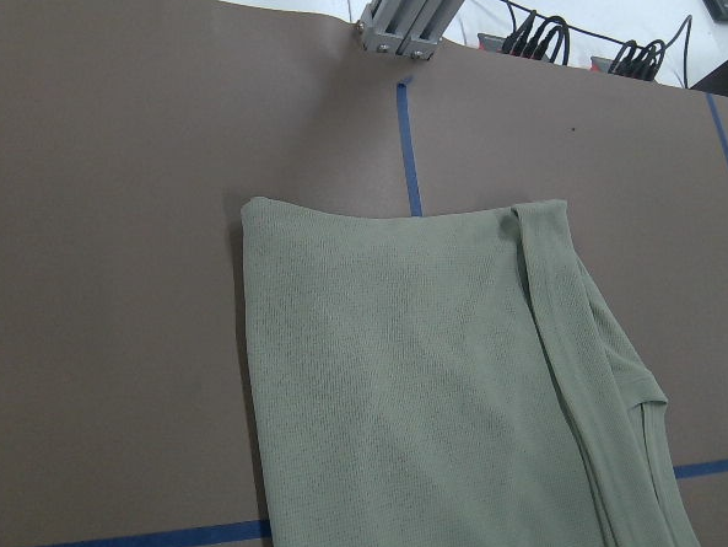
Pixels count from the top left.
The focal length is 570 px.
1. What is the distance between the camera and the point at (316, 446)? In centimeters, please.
36.8 centimeters
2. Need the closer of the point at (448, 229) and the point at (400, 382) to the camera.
The point at (400, 382)
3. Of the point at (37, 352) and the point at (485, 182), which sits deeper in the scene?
The point at (485, 182)
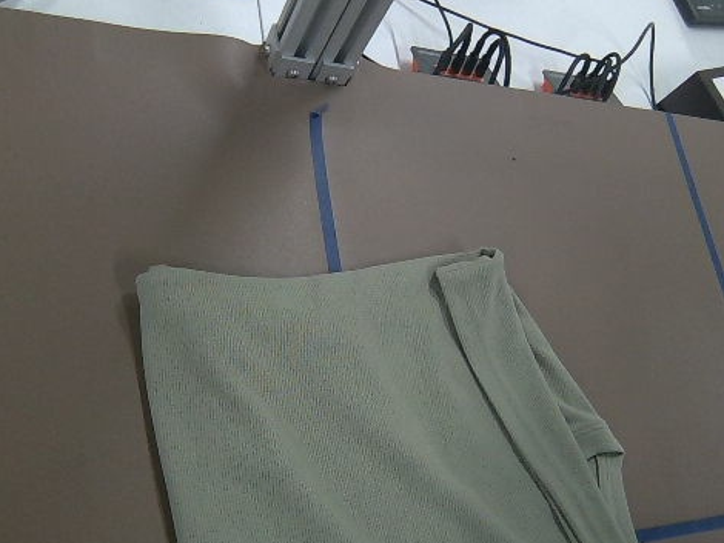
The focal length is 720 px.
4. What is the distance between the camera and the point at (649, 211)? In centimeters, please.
67.8 centimeters
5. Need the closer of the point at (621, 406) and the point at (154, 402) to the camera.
The point at (154, 402)
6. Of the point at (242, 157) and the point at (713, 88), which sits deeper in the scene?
The point at (713, 88)
